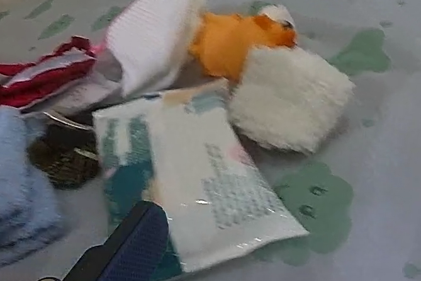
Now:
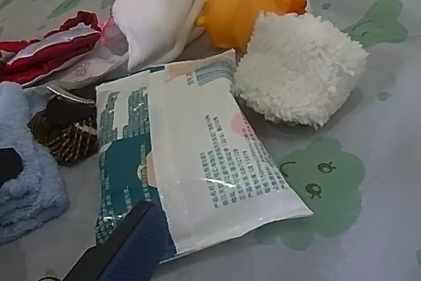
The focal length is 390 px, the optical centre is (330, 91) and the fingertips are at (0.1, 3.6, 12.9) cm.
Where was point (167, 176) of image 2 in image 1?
[172, 200]
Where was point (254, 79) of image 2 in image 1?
[249, 108]
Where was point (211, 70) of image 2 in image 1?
[207, 100]
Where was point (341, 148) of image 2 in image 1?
[330, 172]
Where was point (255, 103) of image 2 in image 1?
[250, 131]
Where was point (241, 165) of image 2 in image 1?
[241, 189]
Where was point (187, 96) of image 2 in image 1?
[186, 125]
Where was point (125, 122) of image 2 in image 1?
[127, 149]
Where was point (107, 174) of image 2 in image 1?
[113, 199]
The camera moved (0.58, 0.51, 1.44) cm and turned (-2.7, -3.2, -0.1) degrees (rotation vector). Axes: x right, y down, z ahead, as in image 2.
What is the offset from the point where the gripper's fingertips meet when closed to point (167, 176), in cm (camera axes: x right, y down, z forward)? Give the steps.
In image 1: (172, 200)
Lens distortion: noticeable, but triangulation still works here
Corrected for the turn = (172, 200) rotated by (2.7, 3.2, 0.1) degrees = (198, 178)
Disparity in x = 198 - 167 = 31 px
Pixels from centre = 198 - 330 = -132 px
Depth = (focal length × move right - pixels from centre × move ahead) / disparity = (390 × 0.58 - (-132) × 1.44) / 31 = (226.2 - (-190.08)) / 31 = 416.28 / 31 = 13.4 cm
Right of the camera ≈ -6.0 cm
Down from the camera ≈ 3.2 cm
Offset = (right, down, depth) - fingertips = (-6.0, 3.2, 13.4) - (0.1, 3.6, 12.9) = (-6.1, -0.4, 0.5) cm
Between the fingers? no
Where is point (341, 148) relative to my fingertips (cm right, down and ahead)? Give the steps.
In image 1: (330, 172)
Lens distortion: small
Corrected for the turn = (330, 172) rotated by (2.7, 3.2, 0.1) degrees = (352, 153)
Disparity in x = 352 - 341 = 11 px
Pixels from centre = 352 - 330 = 22 px
Depth = (focal length × move right - pixels from centre × move ahead) / disparity = (390 × 0.58 - 22 × 1.44) / 11 = (226.2 - 31.68) / 11 = 194.52 / 11 = 17.7 cm
Right of the camera = (x - centre x) × depth / focal length = (341 - 330) × 17.7 / 390 = 0.5 cm
Down from the camera = (y - centre y) × depth / focal length = (148 - 91) × 17.7 / 390 = 2.6 cm
Offset = (right, down, depth) - fingertips = (0.5, 2.6, 17.7) - (0.1, 3.6, 12.9) = (0.4, -1.0, 4.8) cm
Between the fingers? no
